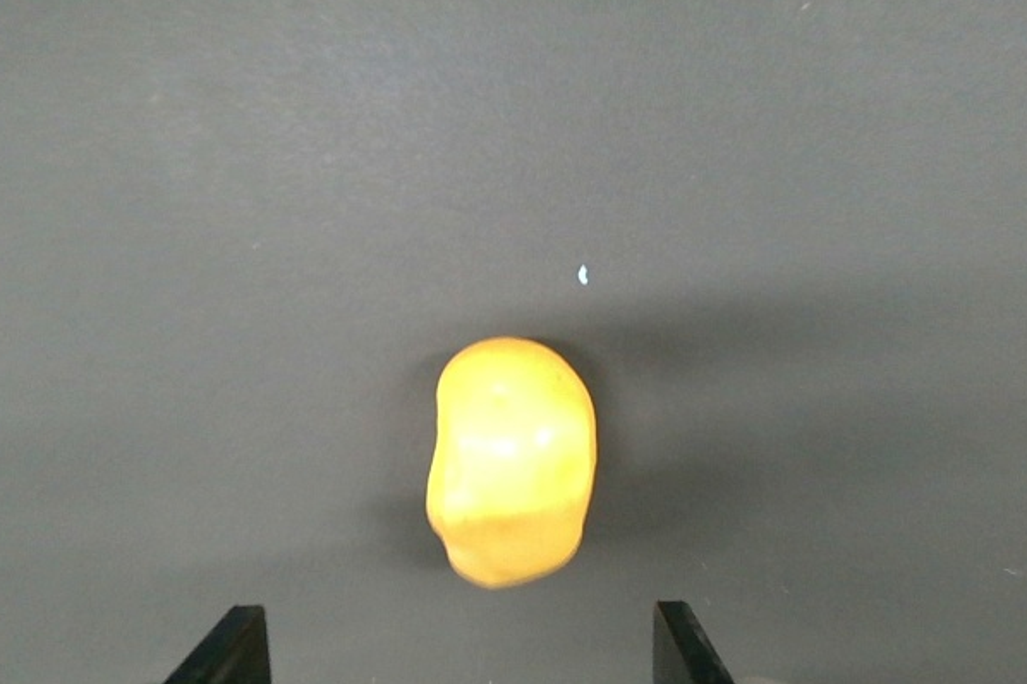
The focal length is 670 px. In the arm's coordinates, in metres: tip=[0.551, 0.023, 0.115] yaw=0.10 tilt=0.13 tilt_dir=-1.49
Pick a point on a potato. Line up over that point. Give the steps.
Potato: at (512, 463)
Going straight down, the gripper lands at: (475, 528)
Error right in the image ≈ 0.014 m
Error up in the image ≈ 0.025 m
Image right, in the arm's axes = (cos(yaw), sin(yaw)) = (cos(0.10), sin(0.10)) = (0.995, 0.100)
Image up, in the arm's axes = (-sin(yaw), cos(yaw)) = (-0.100, 0.995)
Move = error right × image right + error up × image up = 0.014 × (0.995, 0.100) + 0.025 × (-0.100, 0.995) = (0.011, 0.026) m
Target = tip + move = (0.551, 0.023) + (0.011, 0.026) = (0.562, 0.049) m
Length of the move = √(0.011² + 0.026²) = 0.028 m
Lined up already (within 0.02 m)? 0.028 ≥ 0.02, so no
